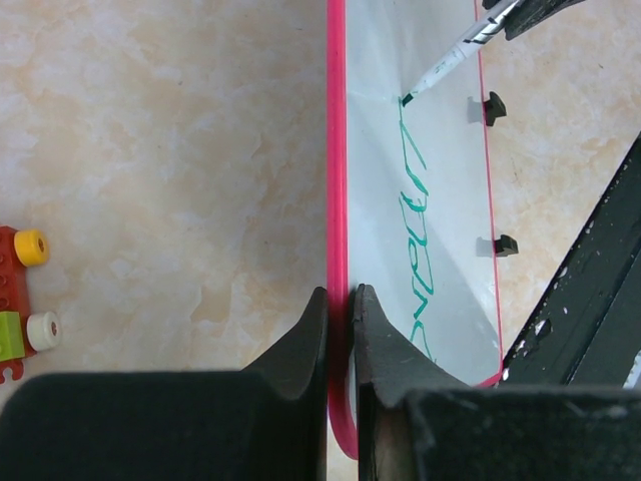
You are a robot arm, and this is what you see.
1. what is distance of the surface at <210, 139> to the camera
The camera depth at the surface at <210, 139> is 39.2 cm.
2. How far away does the surface at <628, 257> sit from the point where this was shot?
The camera sees the surface at <628, 257> at a depth of 45.0 cm.
3. What depth would a depth sensor at the camera report for the surface at <3, 81>?
In this image, the depth of the surface at <3, 81> is roughly 37.1 cm.
4. What is the true 3D distance from the surface at <187, 21> to the surface at <214, 95>?
Taking depth into account, the surface at <187, 21> and the surface at <214, 95> are 7.8 cm apart.
5. So how far away from us is the surface at <214, 95> in this picture?
The camera's distance to the surface at <214, 95> comes out to 40.1 cm.
6. How far from the surface at <178, 78> is the surface at <210, 139>?
The vector from the surface at <210, 139> to the surface at <178, 78> has a length of 6.4 cm.
